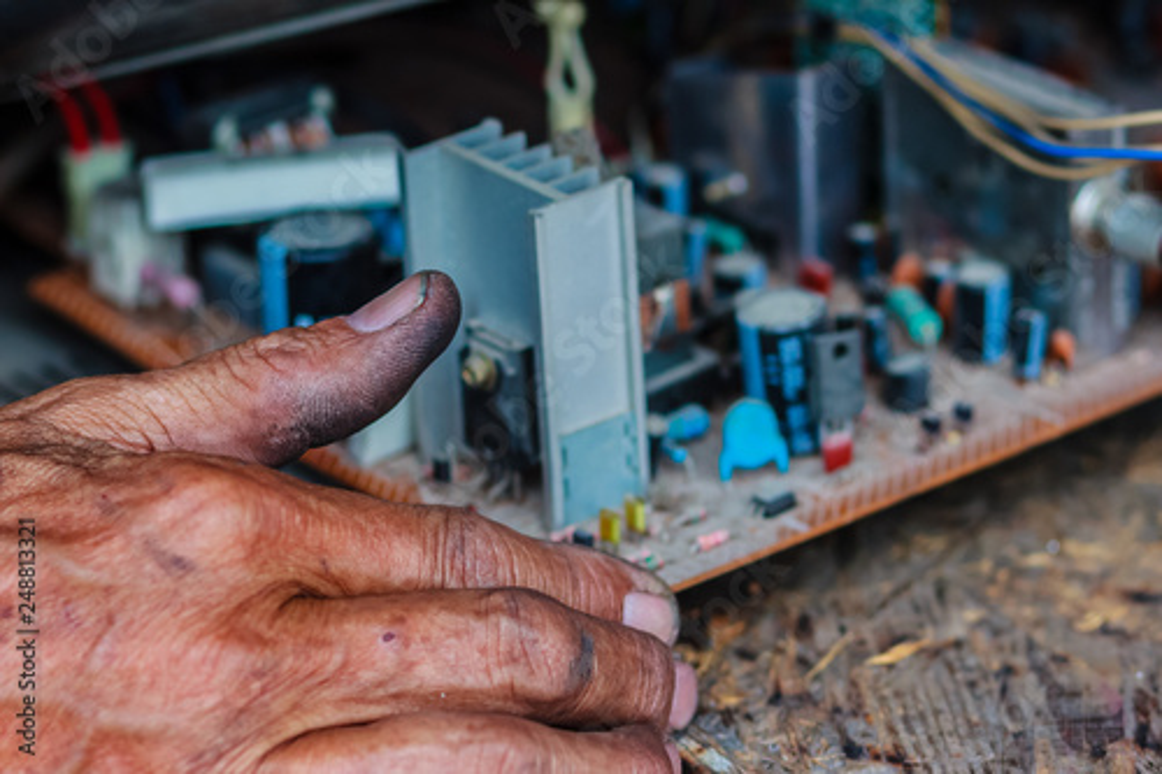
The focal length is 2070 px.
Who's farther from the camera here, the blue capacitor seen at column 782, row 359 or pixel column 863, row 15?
Pixel column 863, row 15
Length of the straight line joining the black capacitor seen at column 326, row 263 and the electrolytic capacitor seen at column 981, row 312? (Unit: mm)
~128 mm
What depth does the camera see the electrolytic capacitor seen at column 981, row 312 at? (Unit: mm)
~406 mm
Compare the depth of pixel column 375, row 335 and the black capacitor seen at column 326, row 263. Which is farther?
The black capacitor seen at column 326, row 263
